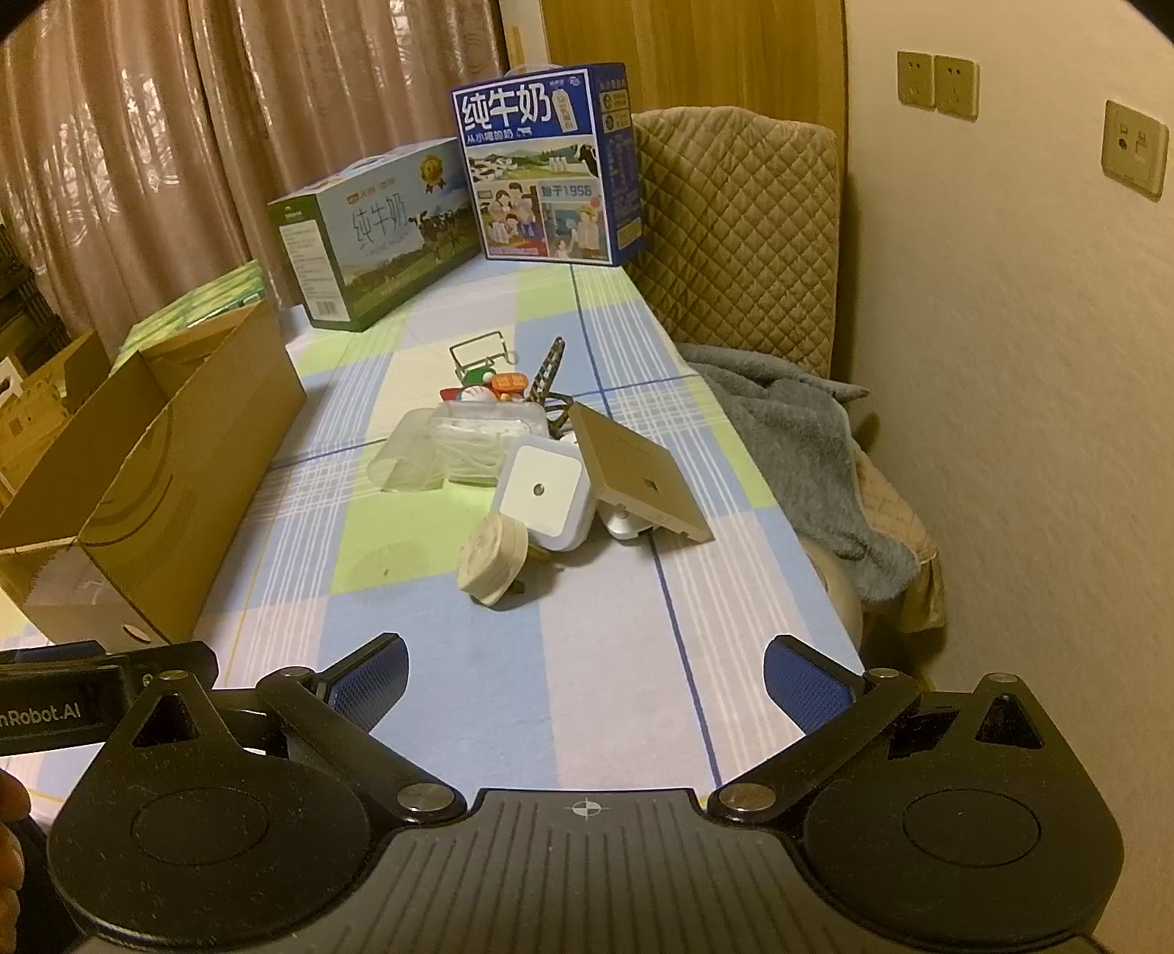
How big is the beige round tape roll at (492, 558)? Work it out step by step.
Physical size ≈ 5.2 cm
Opposite edges: (469, 594), (516, 520)
Apparent size = sqrt((516 - 469)^2 + (594 - 520)^2) = 88 px
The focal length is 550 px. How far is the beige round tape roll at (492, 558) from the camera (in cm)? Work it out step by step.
Depth = focal length * physical size / apparent size = 550 * 5.2 / 88 = 32.5 cm
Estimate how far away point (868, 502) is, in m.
0.763
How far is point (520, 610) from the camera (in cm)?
32.4
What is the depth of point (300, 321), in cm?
73.1
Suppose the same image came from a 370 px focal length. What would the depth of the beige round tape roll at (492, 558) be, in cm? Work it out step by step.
Depth = focal length * physical size / apparent size = 370 * 5.2 / 88 = 21.9 cm
